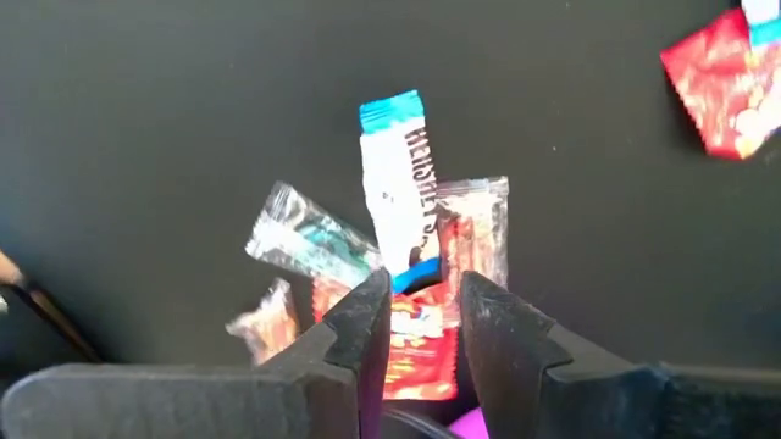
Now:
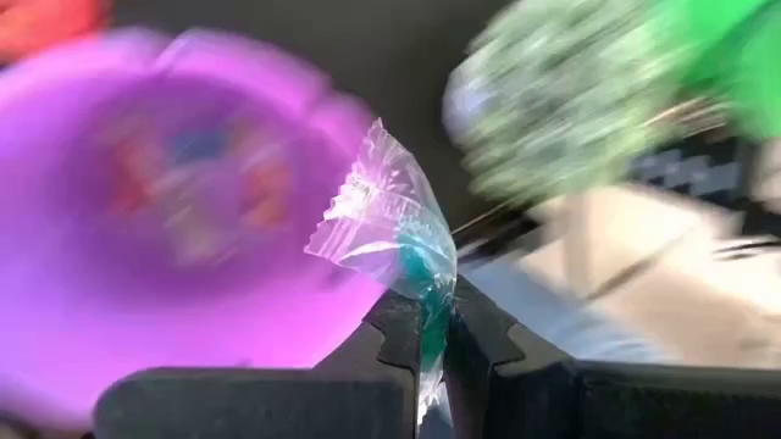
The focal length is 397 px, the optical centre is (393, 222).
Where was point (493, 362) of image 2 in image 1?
on the gripper
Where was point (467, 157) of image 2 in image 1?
out of view
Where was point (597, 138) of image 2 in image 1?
out of view
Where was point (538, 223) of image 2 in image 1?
out of view
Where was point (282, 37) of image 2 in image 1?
[609, 330]
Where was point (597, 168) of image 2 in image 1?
out of view
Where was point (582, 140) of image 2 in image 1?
out of view
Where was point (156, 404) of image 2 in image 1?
on the gripper
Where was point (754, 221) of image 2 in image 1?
out of view
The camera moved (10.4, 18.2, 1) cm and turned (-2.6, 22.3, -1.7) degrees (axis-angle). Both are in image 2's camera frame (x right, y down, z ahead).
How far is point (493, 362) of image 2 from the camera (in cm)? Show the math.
In image 1: it moves with the camera, so can't triangulate
Depth by eye ~ 6.1 cm
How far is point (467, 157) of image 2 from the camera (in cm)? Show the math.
In image 1: out of view, so can't triangulate
Depth by eye ~ 37.2 cm
